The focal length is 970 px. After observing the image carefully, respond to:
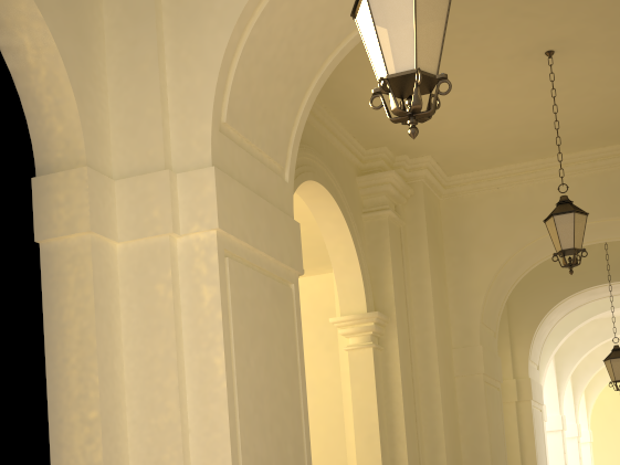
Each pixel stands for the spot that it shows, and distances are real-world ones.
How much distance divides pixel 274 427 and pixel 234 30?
273cm

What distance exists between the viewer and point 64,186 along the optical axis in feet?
21.7

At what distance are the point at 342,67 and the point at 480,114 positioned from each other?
2.34 meters

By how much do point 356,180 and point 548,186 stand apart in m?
3.06

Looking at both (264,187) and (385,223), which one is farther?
(385,223)

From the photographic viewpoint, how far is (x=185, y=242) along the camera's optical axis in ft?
22.0

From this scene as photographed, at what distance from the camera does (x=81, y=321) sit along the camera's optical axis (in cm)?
640

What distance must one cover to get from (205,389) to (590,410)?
29806 millimetres

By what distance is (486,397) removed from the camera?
1429cm

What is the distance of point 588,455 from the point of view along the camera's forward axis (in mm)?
33303

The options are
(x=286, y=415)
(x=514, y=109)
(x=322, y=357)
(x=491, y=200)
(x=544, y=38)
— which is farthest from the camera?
(x=322, y=357)

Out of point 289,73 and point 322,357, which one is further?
point 322,357

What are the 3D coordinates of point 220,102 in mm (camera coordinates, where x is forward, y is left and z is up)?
(6968, 601, 861)

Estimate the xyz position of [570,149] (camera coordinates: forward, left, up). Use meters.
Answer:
(14.23, -3.76, 1.18)

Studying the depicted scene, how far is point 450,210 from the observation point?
49.5 ft

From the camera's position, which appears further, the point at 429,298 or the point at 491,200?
the point at 491,200

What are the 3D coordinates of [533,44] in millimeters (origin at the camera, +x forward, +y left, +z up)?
(11129, -2464, 2030)

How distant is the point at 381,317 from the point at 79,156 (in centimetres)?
679

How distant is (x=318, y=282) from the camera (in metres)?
20.6

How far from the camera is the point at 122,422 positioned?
6390 millimetres

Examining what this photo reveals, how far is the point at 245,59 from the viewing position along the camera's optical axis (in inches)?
283

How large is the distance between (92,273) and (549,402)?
22431mm

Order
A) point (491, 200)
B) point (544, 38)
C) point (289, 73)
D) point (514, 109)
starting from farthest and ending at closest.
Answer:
point (491, 200), point (514, 109), point (544, 38), point (289, 73)
